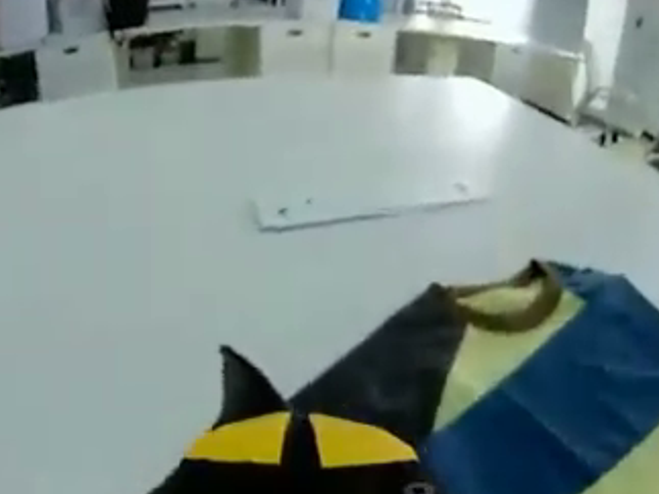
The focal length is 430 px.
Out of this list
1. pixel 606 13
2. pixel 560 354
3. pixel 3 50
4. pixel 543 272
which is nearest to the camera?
pixel 560 354

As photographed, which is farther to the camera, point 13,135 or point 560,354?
point 13,135

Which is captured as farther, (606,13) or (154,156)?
(606,13)

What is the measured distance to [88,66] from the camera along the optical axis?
1804mm

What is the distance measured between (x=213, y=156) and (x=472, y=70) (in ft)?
9.09

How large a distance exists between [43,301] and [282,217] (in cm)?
24.3

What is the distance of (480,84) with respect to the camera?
105.4 centimetres

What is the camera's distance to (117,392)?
24.7 centimetres

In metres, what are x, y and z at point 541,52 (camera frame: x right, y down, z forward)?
(1.634, -1.447, 2.762)

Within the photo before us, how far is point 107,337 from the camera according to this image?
28.4 cm

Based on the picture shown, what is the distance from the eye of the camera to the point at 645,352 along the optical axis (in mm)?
293

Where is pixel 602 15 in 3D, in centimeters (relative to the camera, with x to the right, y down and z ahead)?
(257.5, -208.6, 298.7)

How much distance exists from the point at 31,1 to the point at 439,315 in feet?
7.57

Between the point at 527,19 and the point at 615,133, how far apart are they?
170.4cm

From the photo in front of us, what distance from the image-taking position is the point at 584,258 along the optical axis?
421 millimetres

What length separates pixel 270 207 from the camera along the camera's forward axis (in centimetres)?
44.9

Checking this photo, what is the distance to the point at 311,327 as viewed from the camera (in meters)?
0.32

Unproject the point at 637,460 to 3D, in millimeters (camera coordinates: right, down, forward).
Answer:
(218, 149, 218)

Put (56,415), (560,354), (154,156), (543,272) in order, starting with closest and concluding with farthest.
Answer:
(56,415), (560,354), (543,272), (154,156)

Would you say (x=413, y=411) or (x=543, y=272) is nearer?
(x=413, y=411)

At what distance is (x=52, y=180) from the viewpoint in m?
0.47

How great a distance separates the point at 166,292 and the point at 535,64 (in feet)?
11.11

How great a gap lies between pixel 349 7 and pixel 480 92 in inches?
65.27
